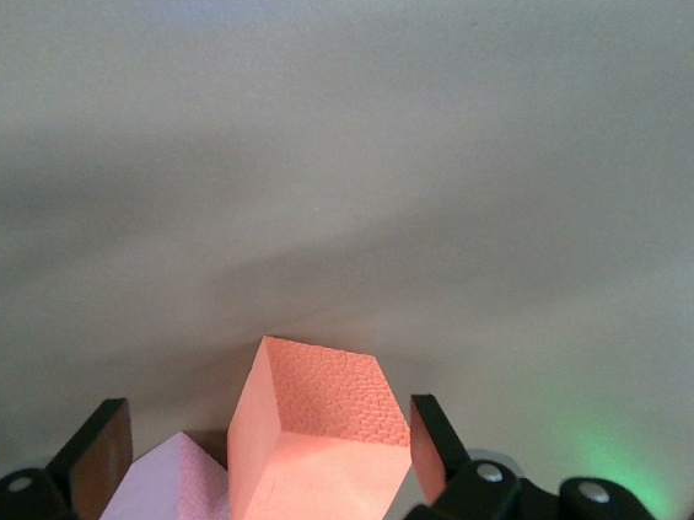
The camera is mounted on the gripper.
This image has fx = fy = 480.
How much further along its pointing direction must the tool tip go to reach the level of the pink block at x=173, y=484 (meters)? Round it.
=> 0.04 m
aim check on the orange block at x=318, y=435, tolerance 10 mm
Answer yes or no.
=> no
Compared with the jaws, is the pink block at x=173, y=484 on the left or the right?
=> left
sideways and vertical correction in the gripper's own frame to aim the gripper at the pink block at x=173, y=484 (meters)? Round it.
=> 0.05 m to the left; 0.06 m down
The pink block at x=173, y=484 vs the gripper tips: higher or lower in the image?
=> lower
